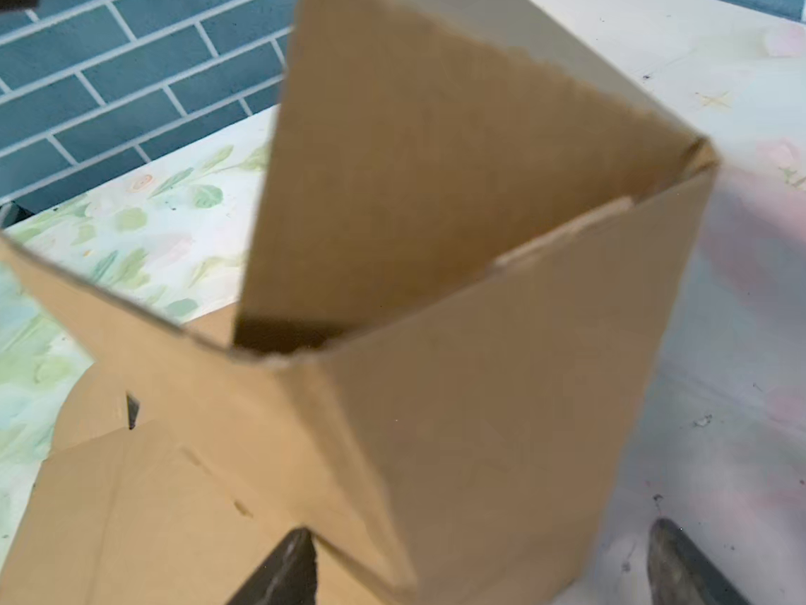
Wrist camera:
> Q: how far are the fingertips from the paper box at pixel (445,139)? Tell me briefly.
The distance separating the paper box at pixel (445,139) from the fingertips is 0.079 m.
